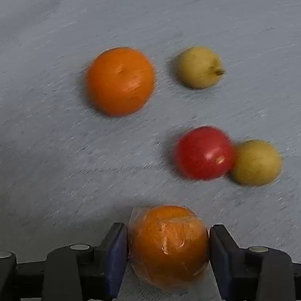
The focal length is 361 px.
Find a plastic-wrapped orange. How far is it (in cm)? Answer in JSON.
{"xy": [168, 245], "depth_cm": 12.9}
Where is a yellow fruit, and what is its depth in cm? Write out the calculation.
Location: (198, 66)
Edge pixels: (176, 79), (219, 57)
Apparent size = √((219 - 176)² + (79 - 57)²) = 48 px
True size ≈ 3.0 cm
Distance = focal length × true size / apparent size = 361 × 3.0 / 48 = 22.6 cm
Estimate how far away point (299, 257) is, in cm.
19.1
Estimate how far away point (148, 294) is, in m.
0.18
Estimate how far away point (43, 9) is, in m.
0.23
